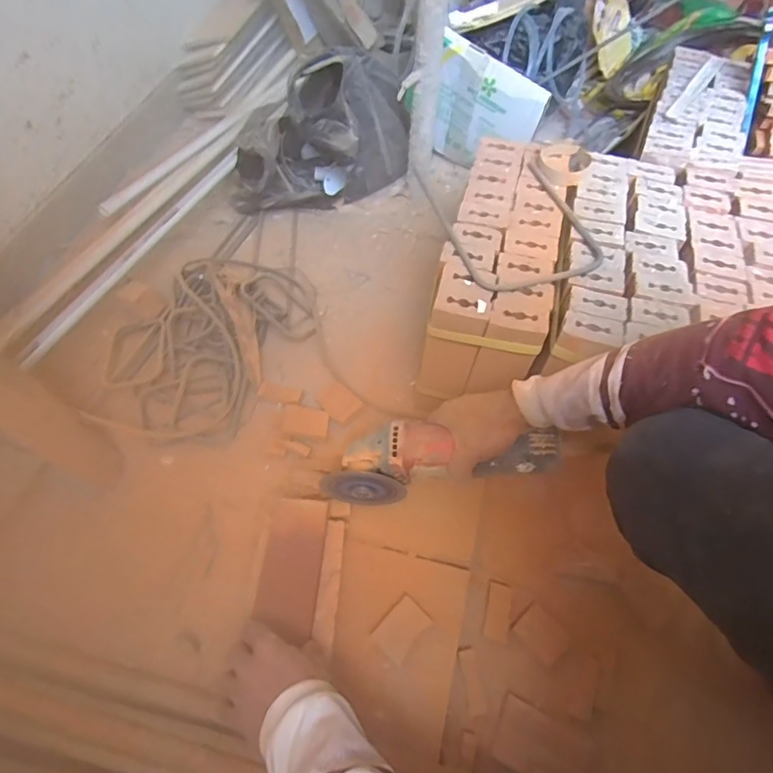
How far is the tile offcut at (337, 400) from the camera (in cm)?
72.9
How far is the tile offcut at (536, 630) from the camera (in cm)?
57.9
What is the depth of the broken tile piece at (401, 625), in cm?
57.7
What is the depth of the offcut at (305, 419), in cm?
69.7
